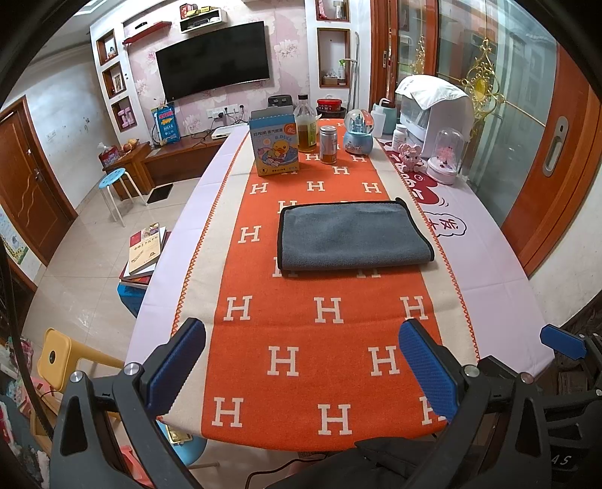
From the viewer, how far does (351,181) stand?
0.607 meters

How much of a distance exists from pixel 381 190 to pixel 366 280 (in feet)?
0.975

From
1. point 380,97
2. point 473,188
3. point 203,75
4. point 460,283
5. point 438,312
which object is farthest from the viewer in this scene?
point 203,75

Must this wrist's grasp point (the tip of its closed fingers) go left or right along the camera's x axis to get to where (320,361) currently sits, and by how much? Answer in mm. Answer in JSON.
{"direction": "right", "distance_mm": 31}

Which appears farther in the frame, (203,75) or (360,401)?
(203,75)

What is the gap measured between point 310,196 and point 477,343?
1.631ft

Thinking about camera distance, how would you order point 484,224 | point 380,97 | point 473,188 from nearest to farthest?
point 484,224 < point 473,188 < point 380,97

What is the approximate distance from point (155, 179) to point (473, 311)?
109.83 inches

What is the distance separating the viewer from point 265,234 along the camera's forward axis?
48.9 cm

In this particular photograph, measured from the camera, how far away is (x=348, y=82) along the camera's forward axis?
1699 mm

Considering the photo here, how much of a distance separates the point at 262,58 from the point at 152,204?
176.6cm

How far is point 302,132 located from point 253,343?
63.4 cm

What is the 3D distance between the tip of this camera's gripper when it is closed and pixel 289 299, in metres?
0.259

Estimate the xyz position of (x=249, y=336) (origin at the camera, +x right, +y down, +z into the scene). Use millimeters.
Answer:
(-80, 129, 344)

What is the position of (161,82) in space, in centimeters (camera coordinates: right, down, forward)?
(-143.4, -178.8, 157.4)

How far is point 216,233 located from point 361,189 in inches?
15.05

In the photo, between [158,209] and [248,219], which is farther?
[158,209]

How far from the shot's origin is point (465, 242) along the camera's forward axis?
17.60 inches

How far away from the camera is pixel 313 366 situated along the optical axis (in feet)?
1.016

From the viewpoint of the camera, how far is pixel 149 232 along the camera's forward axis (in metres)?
0.797

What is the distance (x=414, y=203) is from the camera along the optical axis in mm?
537

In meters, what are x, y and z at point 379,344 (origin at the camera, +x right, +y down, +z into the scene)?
(0.122, 0.138, 0.324)

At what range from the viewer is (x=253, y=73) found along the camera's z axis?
1653mm

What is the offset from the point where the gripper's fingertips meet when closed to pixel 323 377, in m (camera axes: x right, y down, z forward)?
(0.034, 0.141, 0.168)

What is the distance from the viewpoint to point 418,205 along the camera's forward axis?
1.744ft

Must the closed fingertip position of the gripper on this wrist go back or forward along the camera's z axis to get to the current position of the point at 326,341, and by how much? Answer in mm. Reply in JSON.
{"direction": "forward", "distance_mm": 204}

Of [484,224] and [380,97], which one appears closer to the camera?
[484,224]
